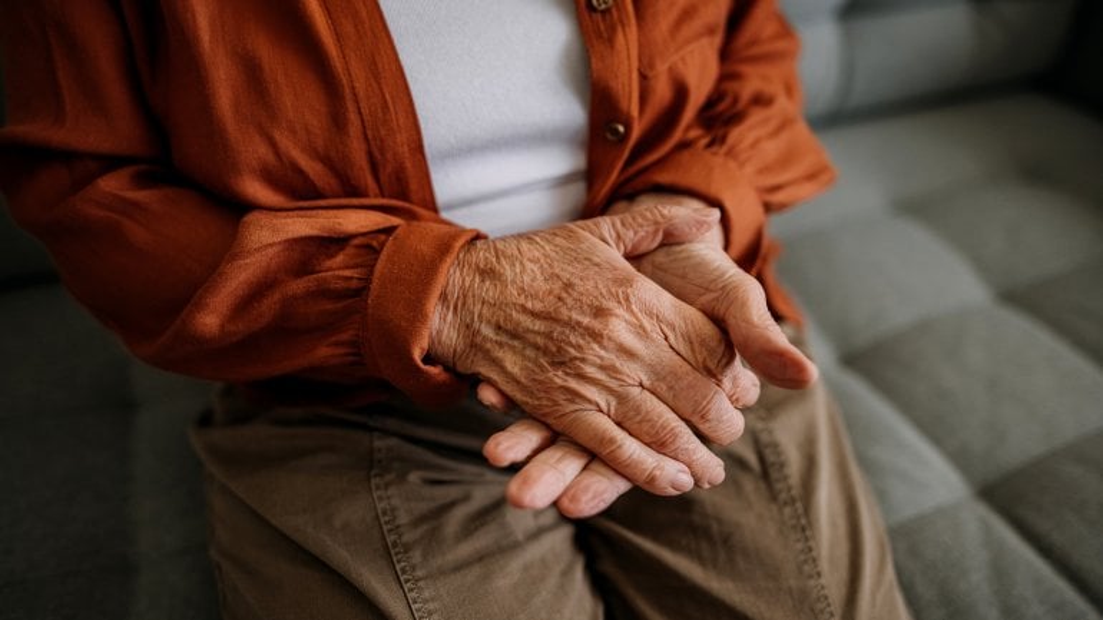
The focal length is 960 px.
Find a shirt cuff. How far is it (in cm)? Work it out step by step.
Pixel: (411, 310)
Opposite edges: (406, 393), (418, 222)
Size in the image = sqrt((418 - 406)**2 + (393 - 222)**2) = 171 px
Physical size ~ 9.5 cm
Depth = focal length * physical size / size in the image = 960 * 9.5 / 171 = 53.3 cm
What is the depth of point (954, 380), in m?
0.755
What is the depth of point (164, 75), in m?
0.544
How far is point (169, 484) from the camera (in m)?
0.681
